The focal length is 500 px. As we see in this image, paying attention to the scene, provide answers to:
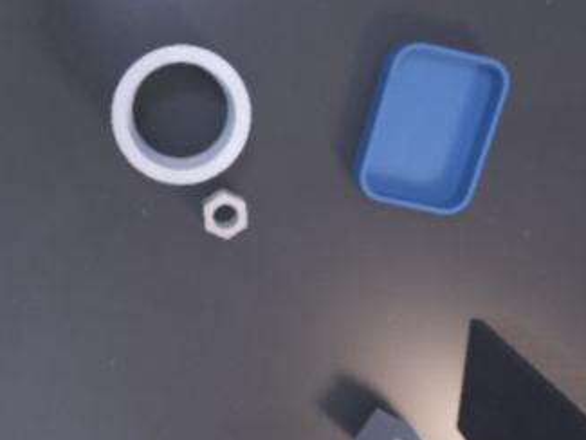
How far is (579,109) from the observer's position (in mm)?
452

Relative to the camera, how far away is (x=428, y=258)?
46.2 cm

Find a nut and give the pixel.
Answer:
(224, 226)

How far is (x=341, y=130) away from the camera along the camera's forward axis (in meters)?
0.410

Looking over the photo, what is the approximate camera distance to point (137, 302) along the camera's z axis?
16.26 inches

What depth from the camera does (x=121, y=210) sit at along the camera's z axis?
1.268ft

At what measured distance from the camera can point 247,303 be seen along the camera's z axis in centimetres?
43.6

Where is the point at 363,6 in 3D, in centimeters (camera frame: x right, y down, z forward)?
(5.1, -16.3, 38.5)

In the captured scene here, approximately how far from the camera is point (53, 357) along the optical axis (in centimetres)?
41.0

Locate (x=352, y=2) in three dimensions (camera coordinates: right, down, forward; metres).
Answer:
(0.043, -0.165, 0.383)

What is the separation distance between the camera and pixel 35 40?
1.092 feet

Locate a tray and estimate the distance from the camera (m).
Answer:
(430, 127), 0.424 m
